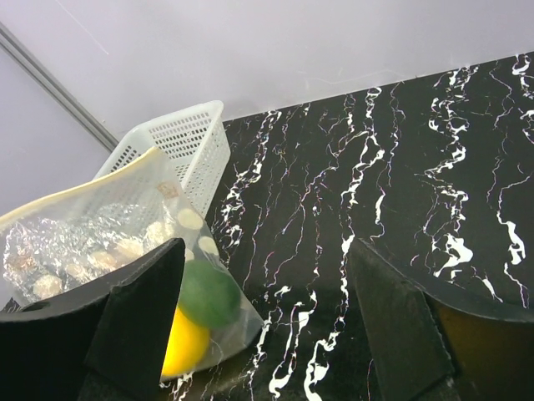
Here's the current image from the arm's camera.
The left-right offset of the round dark green toy fruit at (x=210, y=294) with respect to the end effector is 6 cm left.
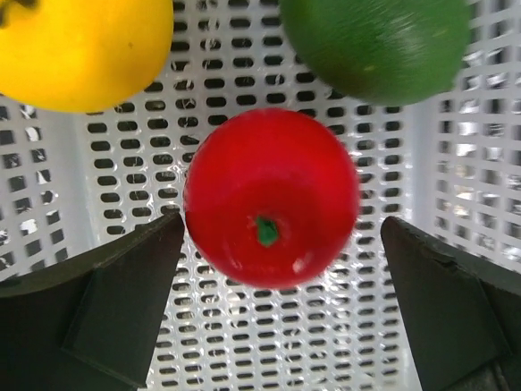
The left-right offset of the yellow fruit at (x=86, y=28) with respect to the end effector is 6 cm left.
